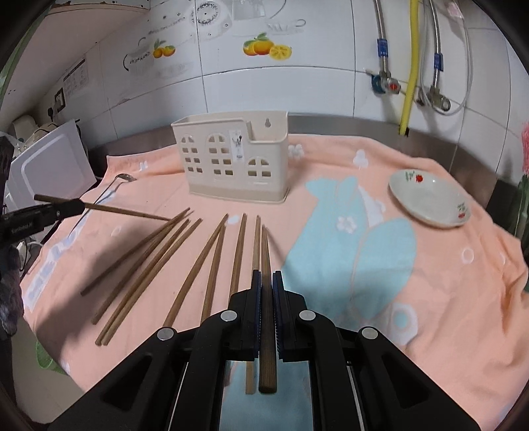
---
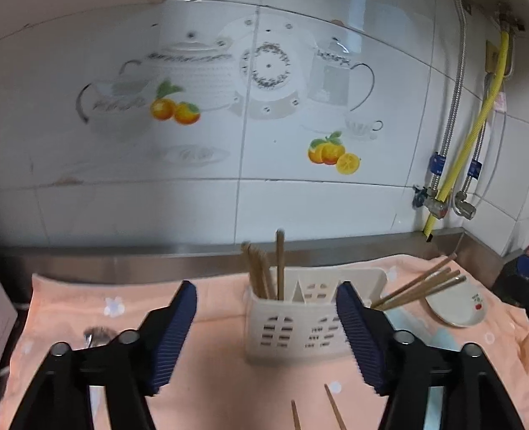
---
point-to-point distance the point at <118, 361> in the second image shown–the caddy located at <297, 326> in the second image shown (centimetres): 26.3
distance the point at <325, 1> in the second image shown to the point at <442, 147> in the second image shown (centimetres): 34.2
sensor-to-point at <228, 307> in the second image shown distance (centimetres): 39.7
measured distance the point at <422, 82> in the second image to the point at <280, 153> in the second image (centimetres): 30.8
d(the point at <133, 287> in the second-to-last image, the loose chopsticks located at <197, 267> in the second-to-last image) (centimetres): 9.7
